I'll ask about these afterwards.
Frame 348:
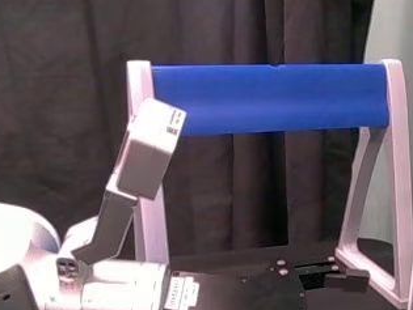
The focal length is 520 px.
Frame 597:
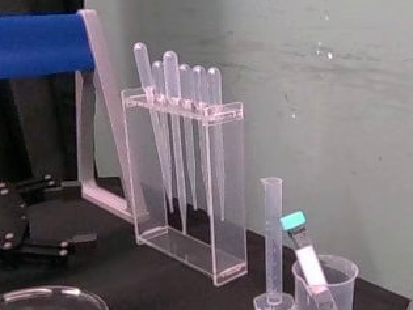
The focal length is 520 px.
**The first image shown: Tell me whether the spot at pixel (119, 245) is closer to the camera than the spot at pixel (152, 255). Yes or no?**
yes

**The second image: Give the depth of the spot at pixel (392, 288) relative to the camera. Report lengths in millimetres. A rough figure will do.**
820

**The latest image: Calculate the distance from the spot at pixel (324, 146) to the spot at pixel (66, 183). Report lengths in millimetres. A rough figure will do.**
515

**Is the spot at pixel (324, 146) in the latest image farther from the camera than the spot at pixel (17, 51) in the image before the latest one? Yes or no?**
no

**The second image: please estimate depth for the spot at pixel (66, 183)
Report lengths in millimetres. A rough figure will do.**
500

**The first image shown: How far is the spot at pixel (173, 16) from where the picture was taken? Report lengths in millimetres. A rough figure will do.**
1113

